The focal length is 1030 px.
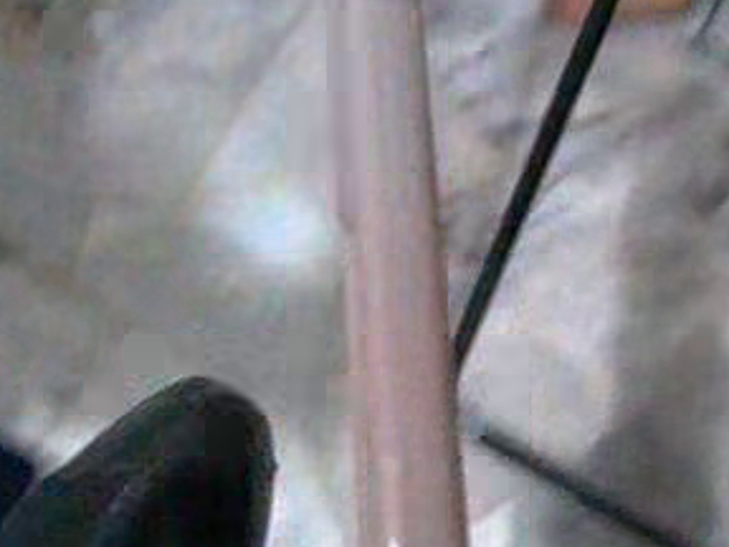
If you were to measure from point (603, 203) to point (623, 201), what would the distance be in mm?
20

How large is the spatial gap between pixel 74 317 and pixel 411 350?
2.552ft

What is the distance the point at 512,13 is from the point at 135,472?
3.330ft

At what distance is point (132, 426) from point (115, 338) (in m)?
0.760

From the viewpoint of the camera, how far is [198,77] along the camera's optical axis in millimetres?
972

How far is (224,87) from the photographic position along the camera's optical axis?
966 millimetres

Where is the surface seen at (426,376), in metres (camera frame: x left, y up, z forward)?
(-0.006, -0.009, 0.094)

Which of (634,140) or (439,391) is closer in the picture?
(439,391)

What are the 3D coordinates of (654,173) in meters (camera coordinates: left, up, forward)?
(-0.268, 0.093, 0.929)

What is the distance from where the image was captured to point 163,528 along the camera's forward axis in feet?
0.251

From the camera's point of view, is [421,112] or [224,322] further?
[224,322]

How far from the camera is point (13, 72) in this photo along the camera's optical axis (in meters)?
0.969

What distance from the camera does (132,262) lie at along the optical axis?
86.7 cm

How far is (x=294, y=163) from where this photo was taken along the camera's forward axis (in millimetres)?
923

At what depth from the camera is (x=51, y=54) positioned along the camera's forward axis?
0.980 metres

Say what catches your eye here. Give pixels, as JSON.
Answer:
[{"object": "pink hanger", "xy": [398, 401]}]

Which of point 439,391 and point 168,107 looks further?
point 168,107

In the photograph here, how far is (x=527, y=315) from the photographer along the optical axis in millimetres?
841
